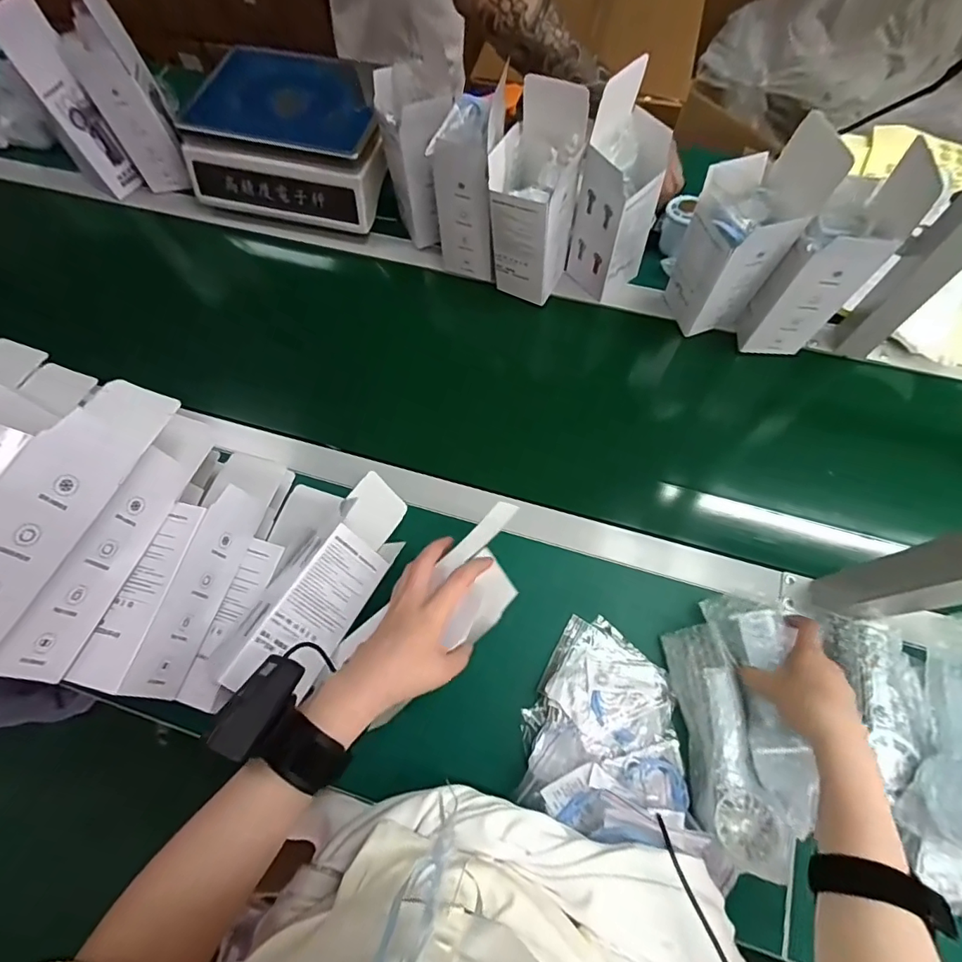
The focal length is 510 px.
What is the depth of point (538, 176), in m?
0.566
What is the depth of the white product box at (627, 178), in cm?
59.9
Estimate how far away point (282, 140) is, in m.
0.694
